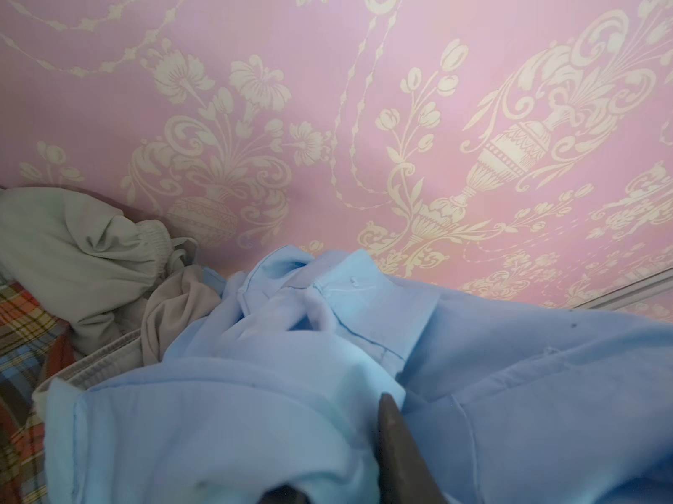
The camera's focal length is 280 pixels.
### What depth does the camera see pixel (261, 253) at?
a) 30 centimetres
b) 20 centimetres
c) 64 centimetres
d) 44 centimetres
d

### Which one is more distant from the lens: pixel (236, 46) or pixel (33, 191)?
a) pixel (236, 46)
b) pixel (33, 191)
b

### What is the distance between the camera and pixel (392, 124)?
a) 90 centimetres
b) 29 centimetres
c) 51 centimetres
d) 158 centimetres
b

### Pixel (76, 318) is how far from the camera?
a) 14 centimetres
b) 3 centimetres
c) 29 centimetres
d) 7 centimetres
c

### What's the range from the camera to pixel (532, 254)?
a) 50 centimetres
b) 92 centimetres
a

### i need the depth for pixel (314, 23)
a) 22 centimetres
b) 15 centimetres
a

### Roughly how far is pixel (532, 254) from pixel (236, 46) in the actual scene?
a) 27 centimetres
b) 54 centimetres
b

